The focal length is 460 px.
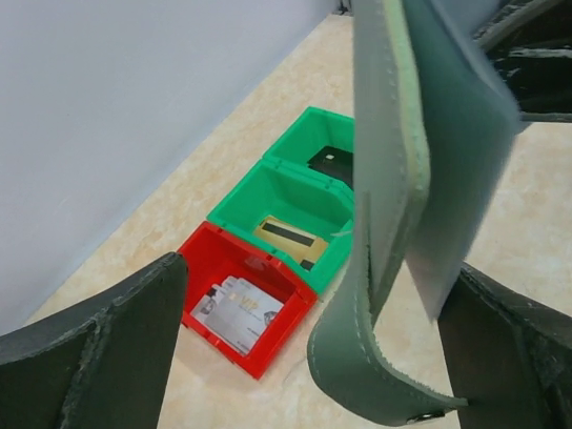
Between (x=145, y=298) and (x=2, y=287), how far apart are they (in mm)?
696

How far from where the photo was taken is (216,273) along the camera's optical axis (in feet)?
2.078

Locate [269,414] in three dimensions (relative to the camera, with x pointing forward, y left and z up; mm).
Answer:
(510, 17, -223)

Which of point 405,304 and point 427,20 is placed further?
point 405,304

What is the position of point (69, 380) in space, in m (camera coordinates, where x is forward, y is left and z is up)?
(0.079, 0.037, -0.028)

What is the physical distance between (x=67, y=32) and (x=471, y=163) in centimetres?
69.8

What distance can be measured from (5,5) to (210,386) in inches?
20.99

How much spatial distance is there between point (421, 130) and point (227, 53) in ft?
2.784

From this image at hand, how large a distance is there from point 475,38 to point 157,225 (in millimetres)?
689

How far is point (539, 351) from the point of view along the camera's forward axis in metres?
0.077

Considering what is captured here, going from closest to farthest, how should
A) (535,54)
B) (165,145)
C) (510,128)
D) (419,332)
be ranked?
(510,128), (535,54), (419,332), (165,145)

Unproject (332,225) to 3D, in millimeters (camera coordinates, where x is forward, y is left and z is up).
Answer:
(640, -67, -15)

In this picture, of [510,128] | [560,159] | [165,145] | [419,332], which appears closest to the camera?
[510,128]

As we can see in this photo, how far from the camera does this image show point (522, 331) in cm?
8.4

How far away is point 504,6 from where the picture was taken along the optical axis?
0.404 ft

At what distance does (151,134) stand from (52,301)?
312mm

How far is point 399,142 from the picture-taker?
0.069m

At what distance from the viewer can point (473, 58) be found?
69 mm

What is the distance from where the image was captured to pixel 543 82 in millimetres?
140

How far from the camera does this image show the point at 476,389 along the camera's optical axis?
10.7 centimetres

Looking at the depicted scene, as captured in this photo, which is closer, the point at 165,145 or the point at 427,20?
the point at 427,20

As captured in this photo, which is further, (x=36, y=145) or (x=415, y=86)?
(x=36, y=145)

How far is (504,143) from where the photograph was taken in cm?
6.7
